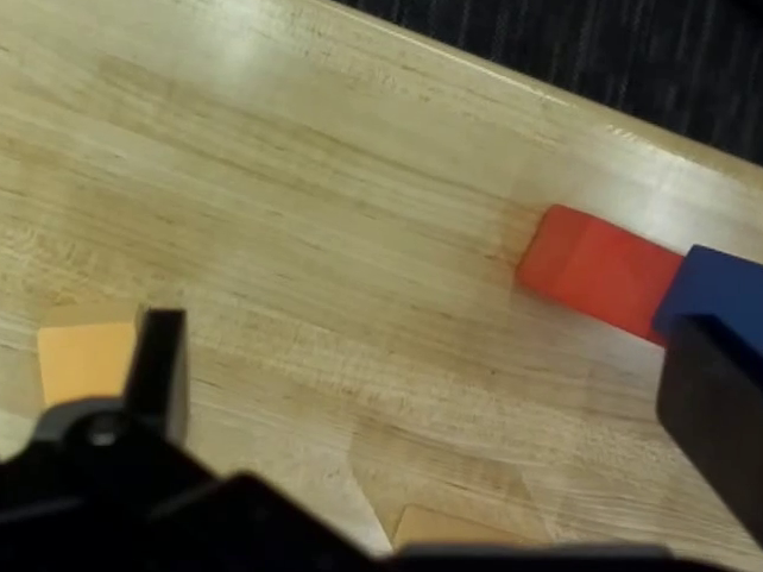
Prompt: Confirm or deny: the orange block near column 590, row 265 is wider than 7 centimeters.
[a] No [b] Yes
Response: [a] No

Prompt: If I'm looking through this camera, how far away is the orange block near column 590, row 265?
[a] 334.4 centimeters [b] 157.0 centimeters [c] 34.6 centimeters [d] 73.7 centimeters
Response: [c] 34.6 centimeters

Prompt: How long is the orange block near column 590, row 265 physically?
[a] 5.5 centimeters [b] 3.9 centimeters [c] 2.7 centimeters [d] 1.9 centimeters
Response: [a] 5.5 centimeters

